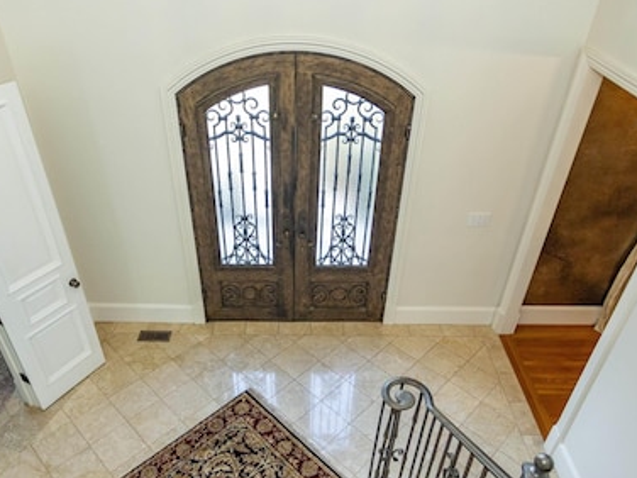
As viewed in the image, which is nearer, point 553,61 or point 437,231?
point 553,61

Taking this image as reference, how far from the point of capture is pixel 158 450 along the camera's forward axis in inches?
134

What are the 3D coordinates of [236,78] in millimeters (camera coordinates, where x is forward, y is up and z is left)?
(3490, 1076, 563)

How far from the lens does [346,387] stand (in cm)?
395

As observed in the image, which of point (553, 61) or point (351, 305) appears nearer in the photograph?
point (553, 61)

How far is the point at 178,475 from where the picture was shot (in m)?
3.24

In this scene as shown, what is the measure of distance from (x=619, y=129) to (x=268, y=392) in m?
3.31

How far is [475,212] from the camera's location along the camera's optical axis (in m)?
4.08

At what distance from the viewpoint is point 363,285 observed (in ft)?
14.5

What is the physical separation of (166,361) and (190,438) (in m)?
0.82

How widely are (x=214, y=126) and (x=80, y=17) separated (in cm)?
105

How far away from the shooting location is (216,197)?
3.97 metres

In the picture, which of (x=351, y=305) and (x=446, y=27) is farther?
(x=351, y=305)

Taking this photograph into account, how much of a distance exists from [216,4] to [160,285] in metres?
2.30

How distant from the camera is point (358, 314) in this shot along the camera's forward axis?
456 cm

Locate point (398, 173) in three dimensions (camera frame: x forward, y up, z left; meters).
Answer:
(3.88, 0.48, -0.60)

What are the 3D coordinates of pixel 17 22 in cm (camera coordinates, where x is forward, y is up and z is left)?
(326, 137, 192)

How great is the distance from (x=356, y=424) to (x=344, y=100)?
2332 millimetres

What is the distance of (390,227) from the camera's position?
4117mm

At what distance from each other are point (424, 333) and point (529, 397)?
993mm

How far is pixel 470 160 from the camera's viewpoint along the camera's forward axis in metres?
3.84
